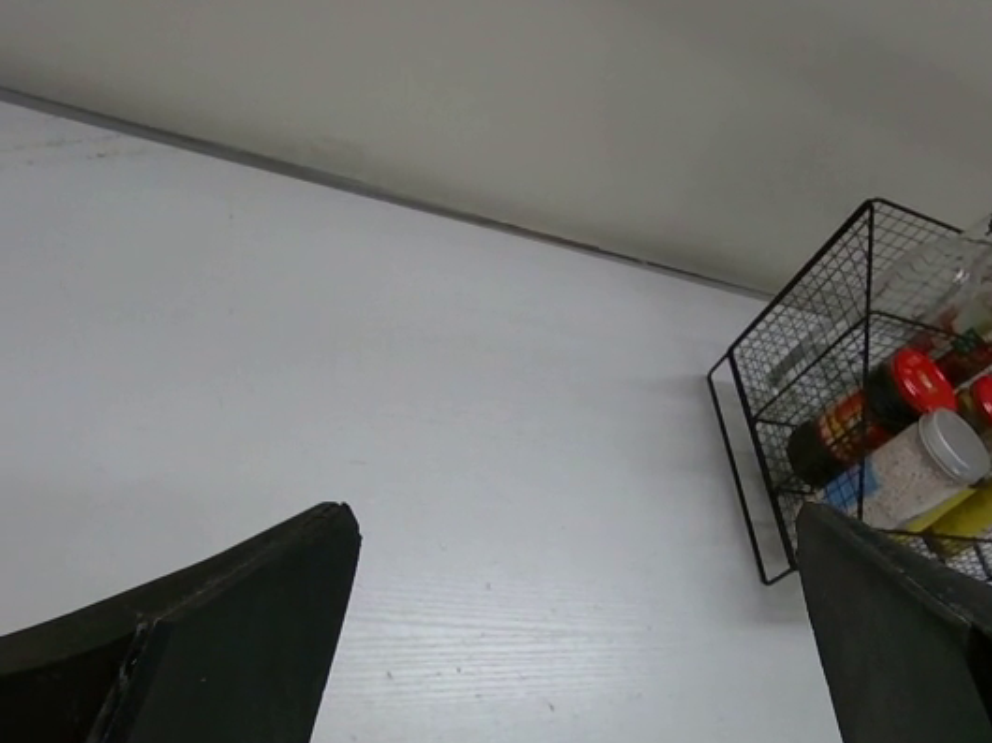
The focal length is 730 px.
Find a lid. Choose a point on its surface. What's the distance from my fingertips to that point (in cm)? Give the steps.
Where the fingertips would meet: at (574, 517), depth: about 14.9 cm
Lid: at (949, 440), depth: about 51.0 cm
Ahead = object depth - fingertip depth = 51.0 - 14.9 = 36.1 cm
Right of the fingertips: about 24.8 cm
Down from the fingertips: about -1.4 cm
Straight-line distance = sqrt(ahead^2 + right^2 + down^2) = sqrt(36.1^2 + 24.8^2 + (-1.4)^2) = 43.8 cm
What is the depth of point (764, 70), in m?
0.64
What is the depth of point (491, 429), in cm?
57.2
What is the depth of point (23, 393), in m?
0.43
